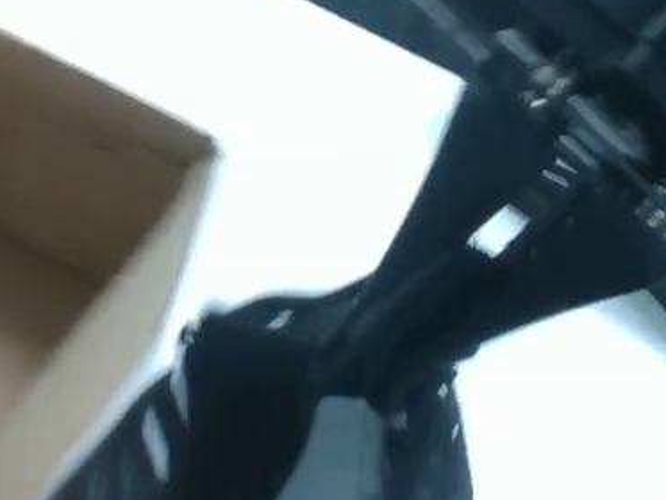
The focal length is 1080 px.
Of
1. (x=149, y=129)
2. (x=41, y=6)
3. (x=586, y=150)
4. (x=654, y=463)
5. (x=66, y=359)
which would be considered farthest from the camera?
(x=41, y=6)

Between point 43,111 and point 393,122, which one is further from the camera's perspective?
point 393,122

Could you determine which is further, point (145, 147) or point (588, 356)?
point (588, 356)

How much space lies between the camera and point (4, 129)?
52.5 cm

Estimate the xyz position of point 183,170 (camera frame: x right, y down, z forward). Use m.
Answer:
(-0.069, -0.037, 0.496)

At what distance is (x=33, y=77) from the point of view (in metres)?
0.497

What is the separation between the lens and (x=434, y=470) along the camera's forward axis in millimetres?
249

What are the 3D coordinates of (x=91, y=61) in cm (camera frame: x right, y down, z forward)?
(-15.8, -12.4, 71.1)

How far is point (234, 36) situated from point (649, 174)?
0.598 metres

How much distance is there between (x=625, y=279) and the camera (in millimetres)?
210

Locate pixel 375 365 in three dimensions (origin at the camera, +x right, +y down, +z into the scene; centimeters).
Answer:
(0.9, 2.5, 23.8)

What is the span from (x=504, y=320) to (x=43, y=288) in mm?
377

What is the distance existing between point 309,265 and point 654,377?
218 mm

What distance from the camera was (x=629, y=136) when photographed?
0.215 m

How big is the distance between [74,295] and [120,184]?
0.247 ft

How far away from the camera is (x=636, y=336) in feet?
2.233

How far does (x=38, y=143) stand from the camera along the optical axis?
52.2cm

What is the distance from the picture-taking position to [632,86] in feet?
0.700

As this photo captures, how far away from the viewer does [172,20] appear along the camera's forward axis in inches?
30.38

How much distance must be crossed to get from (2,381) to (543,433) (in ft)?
0.951

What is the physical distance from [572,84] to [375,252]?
1.475 ft

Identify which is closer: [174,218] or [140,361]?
[174,218]

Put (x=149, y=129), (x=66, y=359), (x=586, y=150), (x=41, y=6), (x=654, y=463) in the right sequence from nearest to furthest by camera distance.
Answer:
1. (x=586, y=150)
2. (x=66, y=359)
3. (x=149, y=129)
4. (x=654, y=463)
5. (x=41, y=6)
